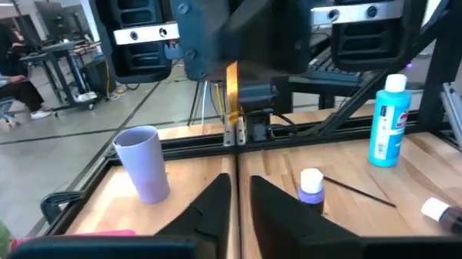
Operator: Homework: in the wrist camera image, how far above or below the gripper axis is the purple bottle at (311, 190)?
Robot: down: 11.1 cm
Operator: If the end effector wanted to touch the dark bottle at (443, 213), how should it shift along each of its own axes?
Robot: right: 28.7 cm, then down: 14.5 cm, then forward: 17.8 cm
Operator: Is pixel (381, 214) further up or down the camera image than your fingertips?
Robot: down
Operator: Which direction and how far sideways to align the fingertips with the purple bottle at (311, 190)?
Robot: right: 10.9 cm
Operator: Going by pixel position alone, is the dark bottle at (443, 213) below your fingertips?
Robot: yes
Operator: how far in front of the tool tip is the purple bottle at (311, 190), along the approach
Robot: 18.1 cm
